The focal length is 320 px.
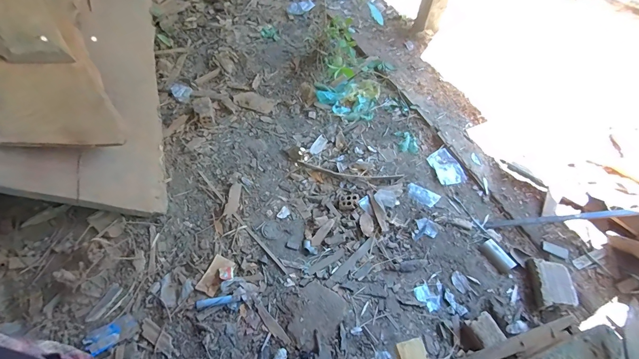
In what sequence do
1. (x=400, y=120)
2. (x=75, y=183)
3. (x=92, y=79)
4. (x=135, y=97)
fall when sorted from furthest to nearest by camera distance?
(x=400, y=120) → (x=135, y=97) → (x=92, y=79) → (x=75, y=183)

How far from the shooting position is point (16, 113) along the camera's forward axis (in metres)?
1.224

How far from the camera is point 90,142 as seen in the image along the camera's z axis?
1298 mm

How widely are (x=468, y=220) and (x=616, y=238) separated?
0.607 m

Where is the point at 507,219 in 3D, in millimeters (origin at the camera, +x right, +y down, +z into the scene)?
(874, 187, 1470)

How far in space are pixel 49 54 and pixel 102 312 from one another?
3.817ft

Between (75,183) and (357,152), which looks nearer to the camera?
(75,183)

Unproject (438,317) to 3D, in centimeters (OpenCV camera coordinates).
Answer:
(47.6, 55.2, 126.2)

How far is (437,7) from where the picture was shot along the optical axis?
237.6 cm

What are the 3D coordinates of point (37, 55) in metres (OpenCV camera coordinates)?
(-1.246, -0.547, 1.395)

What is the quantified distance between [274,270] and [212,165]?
66.3cm

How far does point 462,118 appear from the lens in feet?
6.202

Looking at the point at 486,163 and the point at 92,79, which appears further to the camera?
the point at 486,163

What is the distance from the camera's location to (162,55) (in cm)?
222.0

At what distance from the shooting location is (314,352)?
1.139 meters

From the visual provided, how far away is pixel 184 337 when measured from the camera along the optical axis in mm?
1148

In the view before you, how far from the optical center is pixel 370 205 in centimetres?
155.5

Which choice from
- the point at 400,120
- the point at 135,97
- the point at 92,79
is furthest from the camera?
the point at 400,120

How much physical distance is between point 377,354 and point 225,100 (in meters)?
1.646

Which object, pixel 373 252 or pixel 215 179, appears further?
pixel 215 179

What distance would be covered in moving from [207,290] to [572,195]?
1.702m

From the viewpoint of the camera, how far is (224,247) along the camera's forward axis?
1.374 metres

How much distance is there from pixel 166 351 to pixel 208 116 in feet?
3.975
